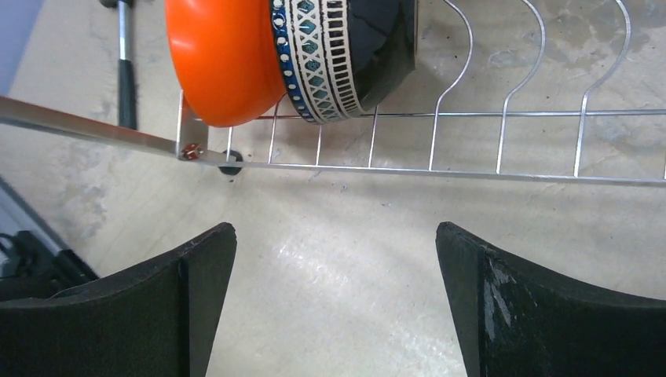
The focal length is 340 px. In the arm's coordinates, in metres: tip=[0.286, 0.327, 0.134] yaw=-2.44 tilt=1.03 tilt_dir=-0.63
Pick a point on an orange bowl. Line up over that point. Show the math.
Orange bowl: at (218, 29)
Spot straight below the gripper: (396, 226)
Error right in the picture ≈ -0.060 m
Error up in the picture ≈ 0.101 m
Picture right, in the arm's axes = (cos(yaw), sin(yaw)) = (cos(-2.44), sin(-2.44)) = (-0.764, -0.645)
Picture up, in the arm's axes = (-sin(yaw), cos(yaw)) = (0.645, -0.764)
Move = error right × picture right + error up × picture up = -0.060 × (-0.764, -0.645) + 0.101 × (0.645, -0.764) = (0.111, -0.038) m
Target = tip + move = (0.286, 0.327) + (0.111, -0.038) = (0.397, 0.289) m
Distance to move = √(0.111² + (-0.038)²) = 0.117 m
Lined up before moving (within 0.02 m)? 0.117 ≥ 0.02, so no
